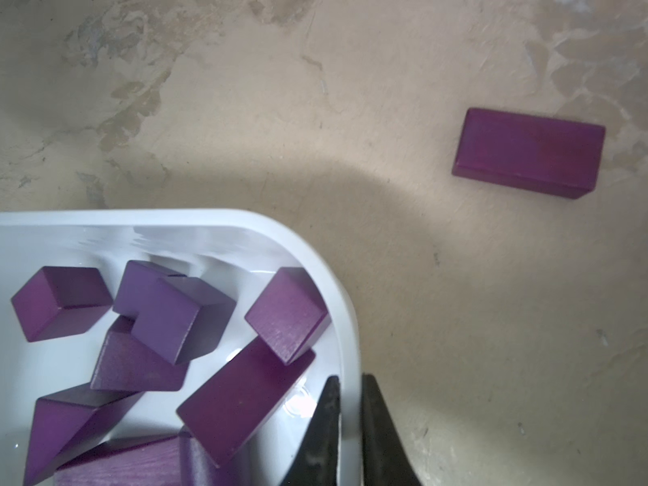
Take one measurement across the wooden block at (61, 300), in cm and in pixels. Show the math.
Actual size ≈ 4.0 cm
Edges: (56, 267), (67, 335)
Size in the image = √((67 - 56)² + (335 - 267)²) = 69 px
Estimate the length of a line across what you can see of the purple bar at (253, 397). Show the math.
Actual size ≈ 3.0 cm
Edges: (221, 369), (271, 413)
Size in the image = √((271 - 221)² + (413 - 369)²) = 67 px
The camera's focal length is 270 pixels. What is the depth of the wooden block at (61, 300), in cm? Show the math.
Distance = focal length · actual size / size in the image = 270 · 4.0 / 69 = 15.7 cm
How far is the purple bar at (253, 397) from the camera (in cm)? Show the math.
Distance = focal length · actual size / size in the image = 270 · 3.0 / 67 = 12.1 cm
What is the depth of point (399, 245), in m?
0.15
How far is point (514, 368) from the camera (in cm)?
13.0
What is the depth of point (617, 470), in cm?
11.7
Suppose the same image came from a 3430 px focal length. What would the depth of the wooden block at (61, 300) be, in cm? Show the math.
Distance = focal length · actual size / size in the image = 3430 · 4.0 / 69 = 198.8 cm
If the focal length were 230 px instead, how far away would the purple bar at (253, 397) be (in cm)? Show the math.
Distance = focal length · actual size / size in the image = 230 · 3.0 / 67 = 10.3 cm
